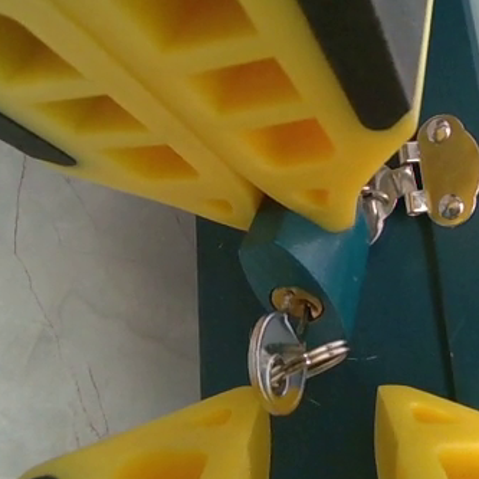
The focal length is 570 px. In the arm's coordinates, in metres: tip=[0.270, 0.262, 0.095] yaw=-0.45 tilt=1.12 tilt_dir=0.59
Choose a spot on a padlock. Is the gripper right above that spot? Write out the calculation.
Padlock: at (309, 266)
Where the gripper would land: (90, 434)
Gap right in the image: about -0.014 m (measured in the arm's xy plane; from this camera angle, the point appears right of the landing spot)
Gap up in the image: about 0.020 m
Image right, in the arm's axes = (cos(yaw), sin(yaw)) = (cos(-0.45), sin(-0.45)) = (0.900, -0.435)
Image up, in the arm's axes = (-sin(yaw), cos(yaw)) = (0.435, 0.900)
Move = gap right * image right + gap up * image up = -0.014 * (0.900, -0.435) + 0.020 * (0.435, 0.900) = (-0.004, 0.024) m
Goal = tip + move = (0.270, 0.262) + (-0.004, 0.024) = (0.266, 0.286) m
Distance to move = sqrt((-0.004)^2 + 0.024^2) = 0.024 m
Lined up (within 0.02 m)? 0.024 >= 0.02, so no
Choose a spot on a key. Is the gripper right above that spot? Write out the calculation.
Key: at (276, 358)
Where the gripper would land: (90, 434)
Gap right in the image: about -0.012 m (measured in the arm's xy plane; from this camera angle, the point appears right of the landing spot)
Gap up in the image: about 0.008 m
Image right, in the arm's axes = (cos(yaw), sin(yaw)) = (cos(-0.45), sin(-0.45)) = (0.900, -0.435)
Image up, in the arm's axes = (-sin(yaw), cos(yaw)) = (0.435, 0.900)
Move = gap right * image right + gap up * image up = -0.012 * (0.900, -0.435) + 0.008 * (0.435, 0.900) = (-0.007, 0.012) m
Goal = tip + move = (0.270, 0.262) + (-0.007, 0.012) = (0.263, 0.274) m
Distance to move = sqrt((-0.007)^2 + 0.012^2) = 0.014 m
Lined up (within 0.02 m)? 0.014 < 0.02, so yes
